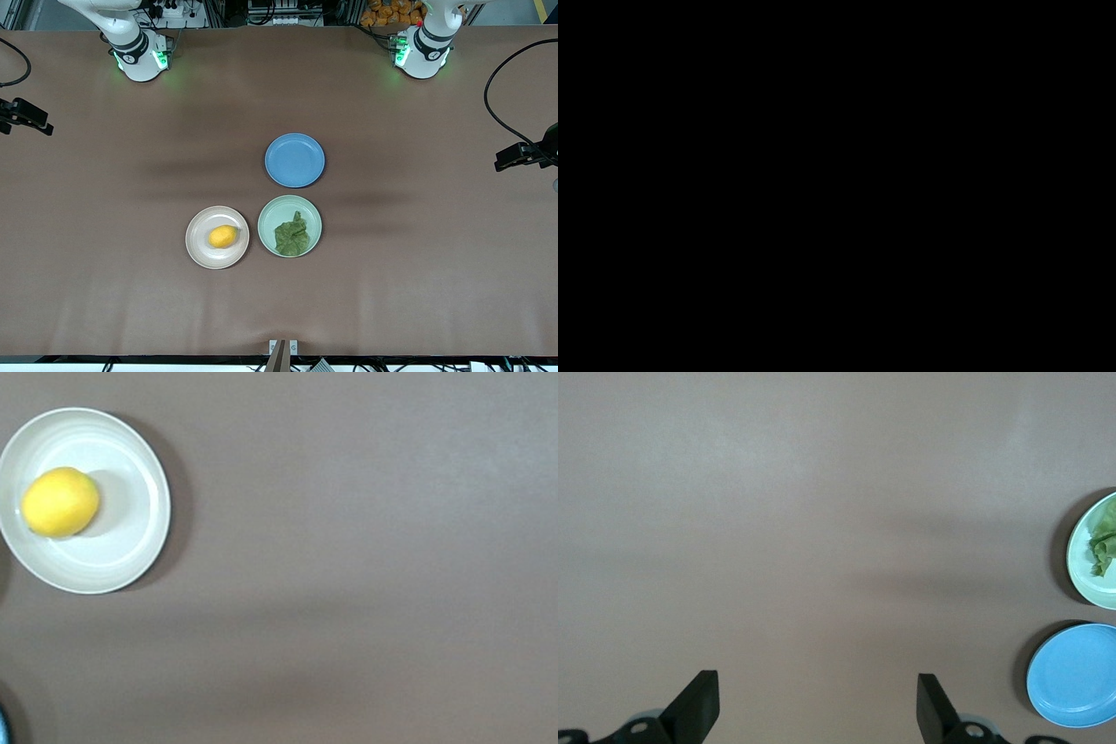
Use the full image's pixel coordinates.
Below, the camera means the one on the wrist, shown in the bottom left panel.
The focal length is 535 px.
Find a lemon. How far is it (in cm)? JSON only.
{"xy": [62, 501], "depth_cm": 53.8}
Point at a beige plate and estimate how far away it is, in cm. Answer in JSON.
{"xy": [126, 555], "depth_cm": 59.5}
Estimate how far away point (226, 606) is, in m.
0.607
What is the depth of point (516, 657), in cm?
59.1
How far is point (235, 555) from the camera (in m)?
0.596
